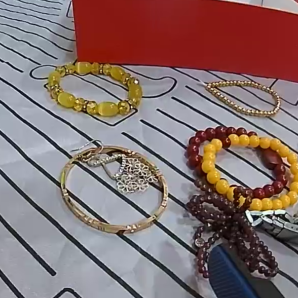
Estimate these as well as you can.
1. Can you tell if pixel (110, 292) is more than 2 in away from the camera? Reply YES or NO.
YES
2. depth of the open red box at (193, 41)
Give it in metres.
Somewhere near 0.248 m.
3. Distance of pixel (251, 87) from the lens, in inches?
It's about 10.0 in away.
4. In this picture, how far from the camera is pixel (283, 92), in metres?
0.256 m or so.
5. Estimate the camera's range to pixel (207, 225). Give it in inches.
6.1 in, roughly.
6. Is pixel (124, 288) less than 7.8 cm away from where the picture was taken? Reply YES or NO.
NO
